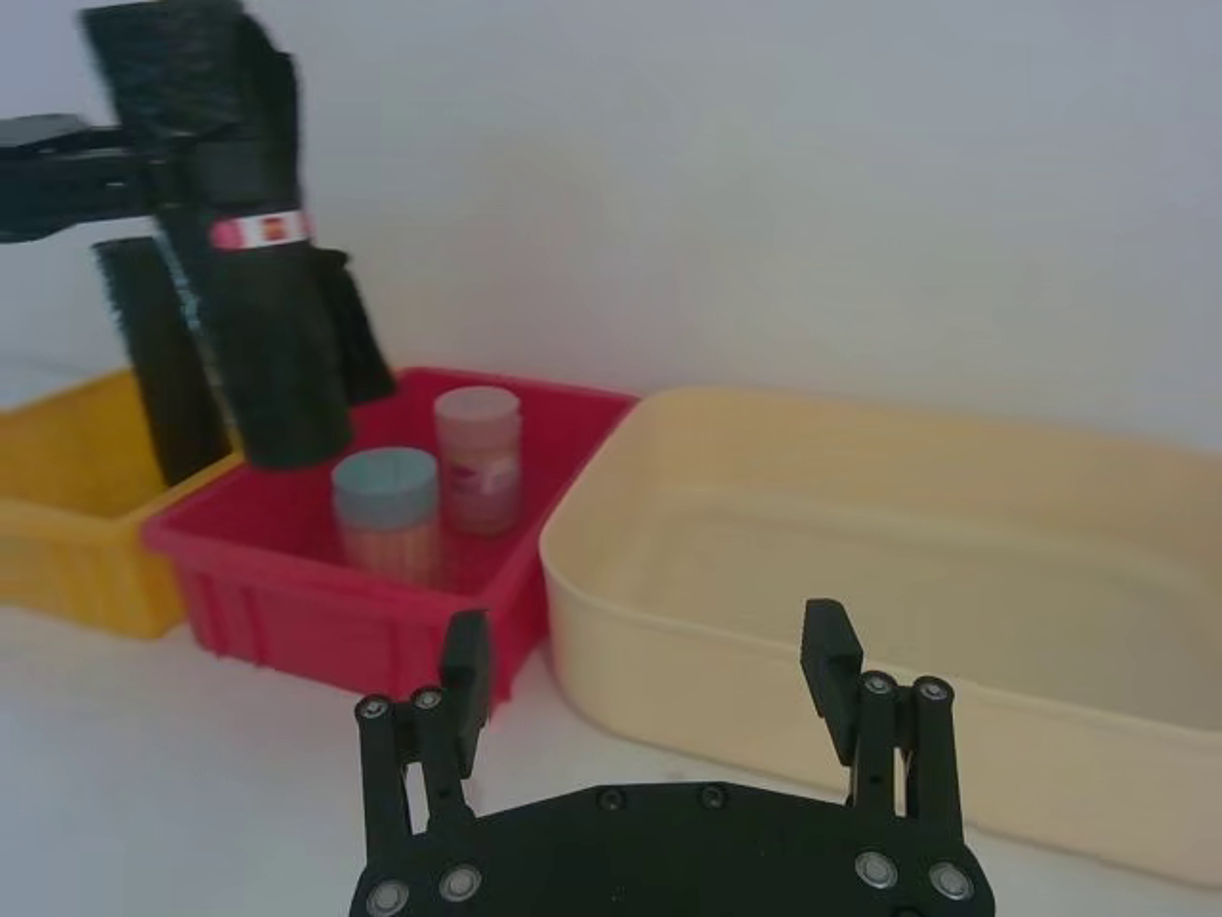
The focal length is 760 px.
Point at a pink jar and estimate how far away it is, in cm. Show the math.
Pixel: (480, 457)
Edges: (475, 387), (489, 534)
Apparent size = sqrt((489 - 475)^2 + (534 - 387)^2) = 148 px
Real size: about 8.9 cm
Depth = focal length * real size / apparent size = 760 * 8.9 / 148 = 45.7 cm
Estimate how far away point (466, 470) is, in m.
0.44
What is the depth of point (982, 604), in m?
0.42
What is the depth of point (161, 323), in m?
0.45
